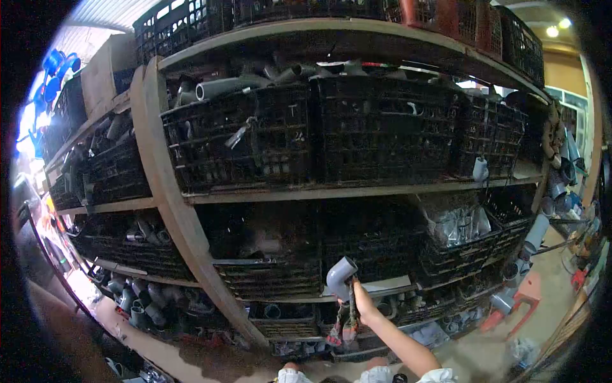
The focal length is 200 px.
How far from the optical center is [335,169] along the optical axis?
13.98 inches

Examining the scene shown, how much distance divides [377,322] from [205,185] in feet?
1.490

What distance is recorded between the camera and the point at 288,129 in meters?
0.323

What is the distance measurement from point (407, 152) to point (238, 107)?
12.52 inches

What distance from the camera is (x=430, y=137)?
0.331 meters

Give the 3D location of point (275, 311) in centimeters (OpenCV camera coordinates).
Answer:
(-15.1, 44.8, 62.5)

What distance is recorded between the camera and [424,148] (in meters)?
0.340

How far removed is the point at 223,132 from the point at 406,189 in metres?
0.375

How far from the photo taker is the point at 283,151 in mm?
336

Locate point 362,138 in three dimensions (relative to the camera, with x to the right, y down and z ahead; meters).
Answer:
(0.084, -0.094, 0.335)

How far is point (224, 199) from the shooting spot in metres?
0.404

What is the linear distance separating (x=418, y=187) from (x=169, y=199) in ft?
1.936

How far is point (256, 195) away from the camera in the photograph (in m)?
0.389

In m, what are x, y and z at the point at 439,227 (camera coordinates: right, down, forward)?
(0.369, 0.107, 0.496)

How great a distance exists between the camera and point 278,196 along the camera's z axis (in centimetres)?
39.1

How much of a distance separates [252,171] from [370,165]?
0.219m

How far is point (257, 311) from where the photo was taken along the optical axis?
2.020 feet
